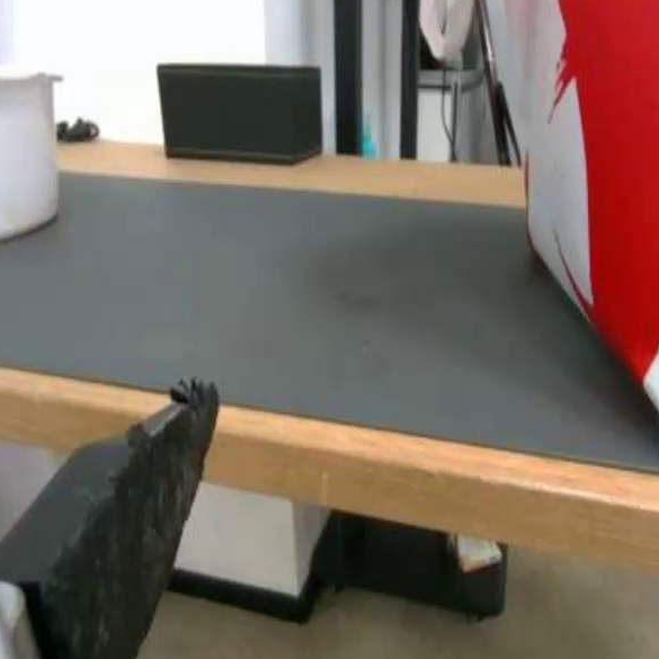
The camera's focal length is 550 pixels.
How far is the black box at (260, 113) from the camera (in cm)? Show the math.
Real size ~ 22.4 cm
Endpoints: (161, 112), (320, 115)
Size in the image = sqrt((320 - 161)**2 + (115 - 112)**2) = 159 px
Depth = focal length * real size / size in the image = 550 * 22.4 / 159 = 77.5 cm
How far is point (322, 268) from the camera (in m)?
0.392
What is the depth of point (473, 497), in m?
0.205
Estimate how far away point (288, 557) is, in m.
1.224
